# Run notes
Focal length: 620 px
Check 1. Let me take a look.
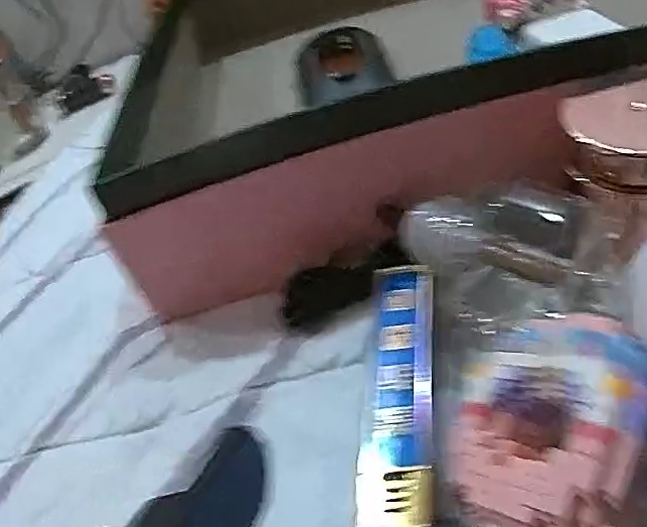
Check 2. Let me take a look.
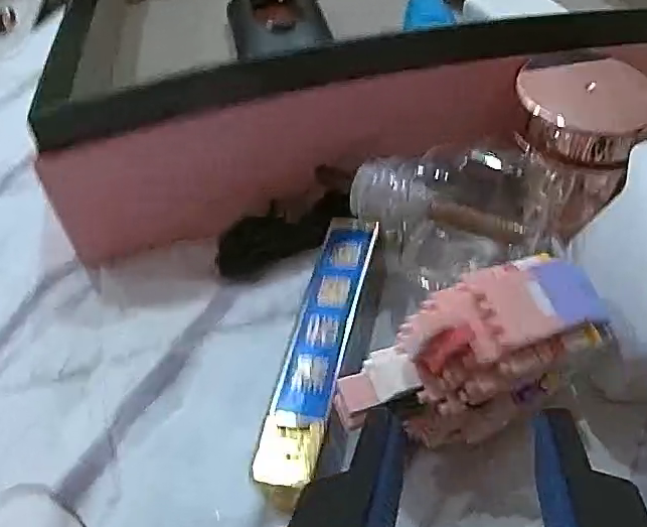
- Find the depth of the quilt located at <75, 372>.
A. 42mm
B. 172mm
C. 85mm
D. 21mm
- B
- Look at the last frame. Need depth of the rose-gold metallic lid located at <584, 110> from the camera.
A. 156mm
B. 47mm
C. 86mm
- A
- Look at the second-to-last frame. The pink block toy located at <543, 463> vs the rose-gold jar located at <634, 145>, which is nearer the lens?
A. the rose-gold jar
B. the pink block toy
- B
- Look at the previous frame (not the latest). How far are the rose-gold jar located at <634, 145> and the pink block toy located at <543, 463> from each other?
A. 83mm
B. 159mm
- A
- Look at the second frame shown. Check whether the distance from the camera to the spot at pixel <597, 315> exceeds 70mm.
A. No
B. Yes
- B
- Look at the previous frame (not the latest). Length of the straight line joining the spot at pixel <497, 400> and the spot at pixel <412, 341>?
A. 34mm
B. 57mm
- A
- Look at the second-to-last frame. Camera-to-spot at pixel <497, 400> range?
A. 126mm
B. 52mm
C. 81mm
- A
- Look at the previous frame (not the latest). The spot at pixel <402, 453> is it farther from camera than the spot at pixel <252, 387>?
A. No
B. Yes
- A
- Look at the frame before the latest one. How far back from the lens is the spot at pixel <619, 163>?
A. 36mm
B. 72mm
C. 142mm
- C
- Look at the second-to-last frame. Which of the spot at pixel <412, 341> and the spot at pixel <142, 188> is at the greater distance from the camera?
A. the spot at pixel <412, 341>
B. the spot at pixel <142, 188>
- B
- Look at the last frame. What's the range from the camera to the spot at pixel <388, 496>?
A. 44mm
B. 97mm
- B
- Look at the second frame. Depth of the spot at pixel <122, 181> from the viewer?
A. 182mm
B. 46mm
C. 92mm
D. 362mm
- A
